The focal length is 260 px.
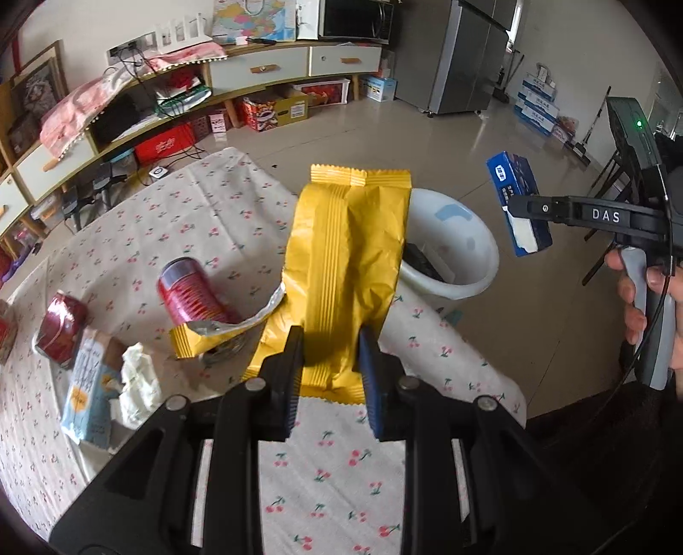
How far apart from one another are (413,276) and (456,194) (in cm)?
77.6

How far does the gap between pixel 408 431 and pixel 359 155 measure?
3.406 ft

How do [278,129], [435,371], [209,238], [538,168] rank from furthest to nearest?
[538,168]
[278,129]
[209,238]
[435,371]

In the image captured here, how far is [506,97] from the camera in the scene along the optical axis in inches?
83.62

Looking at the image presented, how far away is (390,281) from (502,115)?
2.716 metres

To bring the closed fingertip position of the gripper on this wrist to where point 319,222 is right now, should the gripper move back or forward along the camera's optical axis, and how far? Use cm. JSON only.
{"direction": "back", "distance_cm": 2.0}

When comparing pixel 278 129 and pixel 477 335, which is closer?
pixel 477 335

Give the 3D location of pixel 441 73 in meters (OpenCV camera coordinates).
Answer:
(0.621, -1.092, 1.068)

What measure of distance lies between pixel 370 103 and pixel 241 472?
5.557 feet

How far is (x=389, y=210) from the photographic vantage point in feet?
0.371

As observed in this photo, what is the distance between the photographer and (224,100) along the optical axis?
91.3 centimetres

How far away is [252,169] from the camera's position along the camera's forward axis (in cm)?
36.7

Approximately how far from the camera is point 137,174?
0.859m

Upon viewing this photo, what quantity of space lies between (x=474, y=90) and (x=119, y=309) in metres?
2.060

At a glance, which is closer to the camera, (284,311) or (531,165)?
(284,311)

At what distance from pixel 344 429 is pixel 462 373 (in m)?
0.121

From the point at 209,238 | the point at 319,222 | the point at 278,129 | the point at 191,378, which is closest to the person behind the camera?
the point at 319,222

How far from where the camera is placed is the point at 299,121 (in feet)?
3.697

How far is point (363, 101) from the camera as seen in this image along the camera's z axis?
1359 mm

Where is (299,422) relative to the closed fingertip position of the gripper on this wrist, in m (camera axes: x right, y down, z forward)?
(-0.025, 0.086, 0.050)

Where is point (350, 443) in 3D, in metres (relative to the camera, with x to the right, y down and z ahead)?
(0.016, 0.136, 0.171)

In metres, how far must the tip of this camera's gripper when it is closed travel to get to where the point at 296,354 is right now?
0.037

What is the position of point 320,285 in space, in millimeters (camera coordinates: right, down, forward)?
(-4, 7, 109)

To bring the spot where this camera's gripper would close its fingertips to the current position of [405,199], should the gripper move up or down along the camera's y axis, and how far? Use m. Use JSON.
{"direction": "up", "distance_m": 0.066}

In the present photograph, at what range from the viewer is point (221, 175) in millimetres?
345

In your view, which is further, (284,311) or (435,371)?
(435,371)

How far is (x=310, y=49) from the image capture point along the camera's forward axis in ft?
2.964
